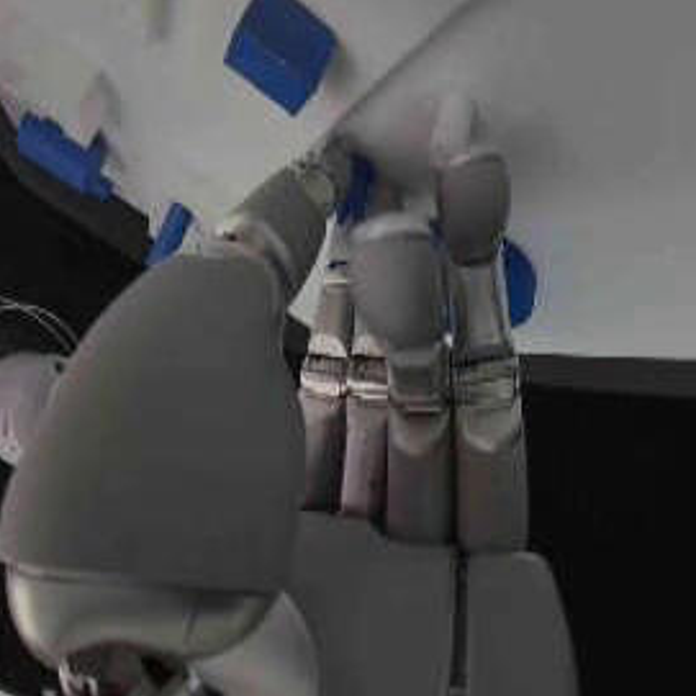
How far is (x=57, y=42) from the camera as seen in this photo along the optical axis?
0.298 feet

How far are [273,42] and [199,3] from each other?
4.1 centimetres

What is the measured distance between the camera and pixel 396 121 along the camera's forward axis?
0.100 metres

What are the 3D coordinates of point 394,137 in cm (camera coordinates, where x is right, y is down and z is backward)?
(1.7, -5.4, -10.6)

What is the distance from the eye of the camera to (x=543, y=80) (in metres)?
0.070

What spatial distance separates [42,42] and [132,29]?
6.9 centimetres

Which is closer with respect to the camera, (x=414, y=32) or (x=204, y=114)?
(x=414, y=32)

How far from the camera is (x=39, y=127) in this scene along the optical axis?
14.3 centimetres

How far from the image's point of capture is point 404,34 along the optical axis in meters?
0.067

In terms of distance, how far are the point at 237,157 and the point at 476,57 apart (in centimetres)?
10.9

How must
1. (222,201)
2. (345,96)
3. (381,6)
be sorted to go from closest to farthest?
(381,6)
(345,96)
(222,201)

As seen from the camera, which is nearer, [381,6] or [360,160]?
[381,6]

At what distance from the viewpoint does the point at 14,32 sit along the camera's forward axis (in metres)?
0.082

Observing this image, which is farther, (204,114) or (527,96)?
(204,114)

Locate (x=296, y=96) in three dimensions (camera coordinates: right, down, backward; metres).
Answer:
(-0.010, -0.046, -0.071)

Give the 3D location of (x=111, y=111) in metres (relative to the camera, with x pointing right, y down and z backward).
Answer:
(-0.124, -0.103, -0.141)

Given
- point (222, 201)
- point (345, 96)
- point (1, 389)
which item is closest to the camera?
point (345, 96)

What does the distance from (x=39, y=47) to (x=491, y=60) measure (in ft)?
0.611

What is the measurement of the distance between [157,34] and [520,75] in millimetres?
113

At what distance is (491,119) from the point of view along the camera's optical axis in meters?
0.086

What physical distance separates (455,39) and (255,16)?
4.8 centimetres

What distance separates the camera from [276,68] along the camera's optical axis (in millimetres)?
65

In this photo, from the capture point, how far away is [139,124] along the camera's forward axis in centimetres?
14.5
